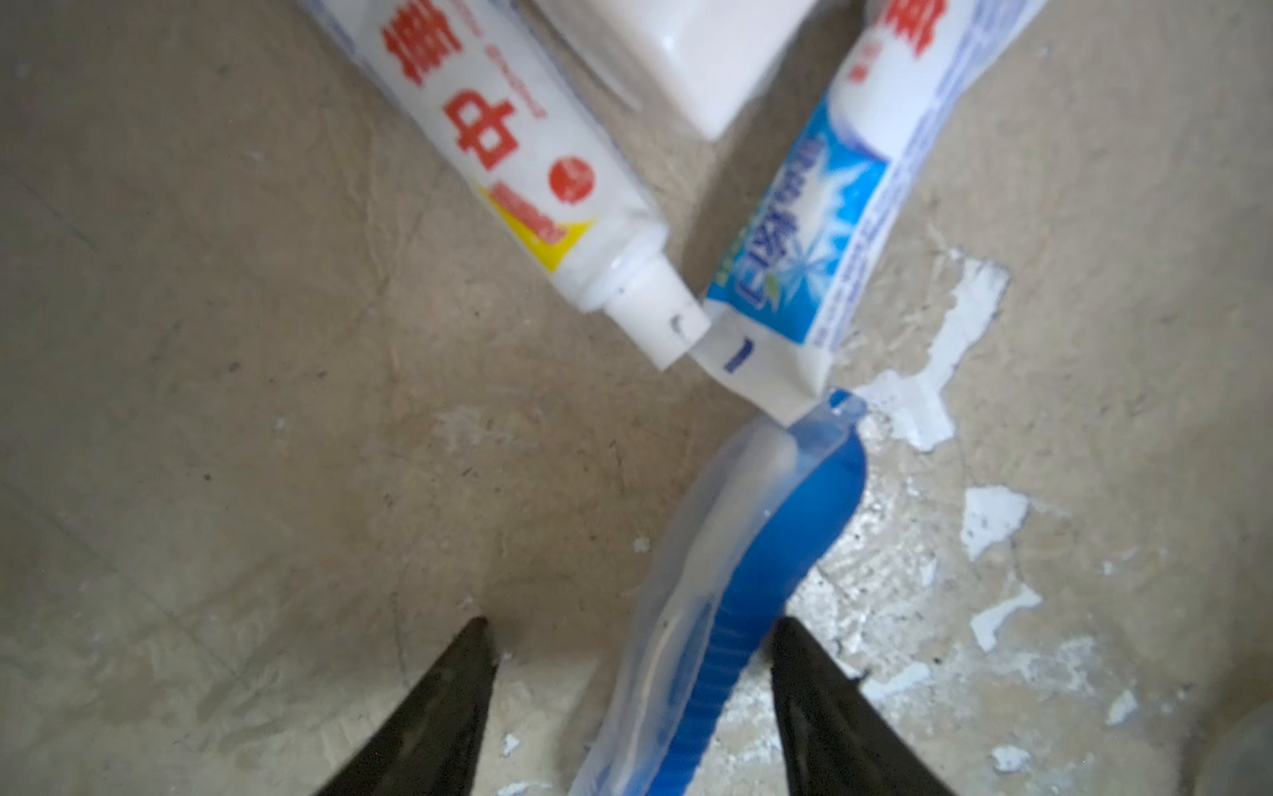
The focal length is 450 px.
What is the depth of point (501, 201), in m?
0.062
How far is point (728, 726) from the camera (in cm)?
10.2
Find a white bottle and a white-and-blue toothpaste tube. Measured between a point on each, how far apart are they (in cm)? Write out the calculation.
White bottle: pixel (683, 56), depth ≈ 5.3 cm
White-and-blue toothpaste tube: pixel (793, 272), depth ≈ 6.3 cm
Difference across the image ≈ 2.7 cm
Depth difference = 6.3 - 5.3 = 1.0 cm
Straight-line distance = √(difference across the image² + depth difference²) = √(2.7² + 1.0²) = 2.9 cm
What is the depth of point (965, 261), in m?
0.079
